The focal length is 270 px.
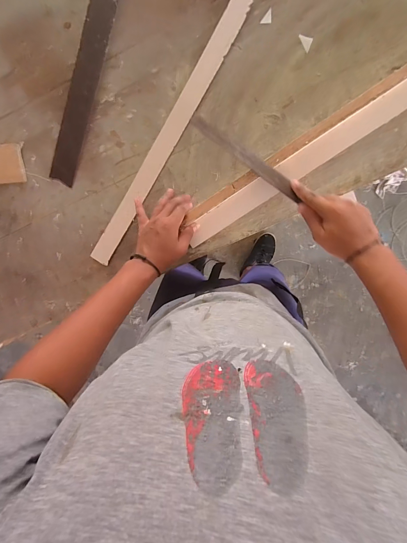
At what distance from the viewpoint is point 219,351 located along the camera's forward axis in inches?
11.85

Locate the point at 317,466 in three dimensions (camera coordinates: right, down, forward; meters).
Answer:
(0.076, 0.128, 0.189)

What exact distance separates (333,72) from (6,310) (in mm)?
788

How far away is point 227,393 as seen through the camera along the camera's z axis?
0.804ft

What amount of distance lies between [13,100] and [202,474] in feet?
2.146

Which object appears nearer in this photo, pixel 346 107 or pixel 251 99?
pixel 346 107

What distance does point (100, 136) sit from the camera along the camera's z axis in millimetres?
497

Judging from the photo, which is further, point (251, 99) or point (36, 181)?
point (36, 181)

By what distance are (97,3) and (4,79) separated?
8.73 inches

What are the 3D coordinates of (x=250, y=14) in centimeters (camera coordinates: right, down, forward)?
(8.2, -44.5, 42.9)

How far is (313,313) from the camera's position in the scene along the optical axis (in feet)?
4.401

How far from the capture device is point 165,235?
0.440 meters

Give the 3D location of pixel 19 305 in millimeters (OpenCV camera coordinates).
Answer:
(-382, 66, 585)

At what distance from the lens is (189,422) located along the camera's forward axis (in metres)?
0.215

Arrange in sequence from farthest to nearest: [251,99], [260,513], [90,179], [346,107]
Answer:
[90,179], [251,99], [346,107], [260,513]

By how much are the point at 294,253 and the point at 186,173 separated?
0.926 meters

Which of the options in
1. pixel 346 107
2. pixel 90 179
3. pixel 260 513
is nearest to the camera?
pixel 260 513

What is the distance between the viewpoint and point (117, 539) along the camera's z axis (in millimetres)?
157

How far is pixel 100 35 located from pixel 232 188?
351 mm

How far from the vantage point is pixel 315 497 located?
6.88 inches

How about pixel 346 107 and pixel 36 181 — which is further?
pixel 36 181

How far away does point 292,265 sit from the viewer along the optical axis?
4.266 feet

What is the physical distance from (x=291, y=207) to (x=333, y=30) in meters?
0.305
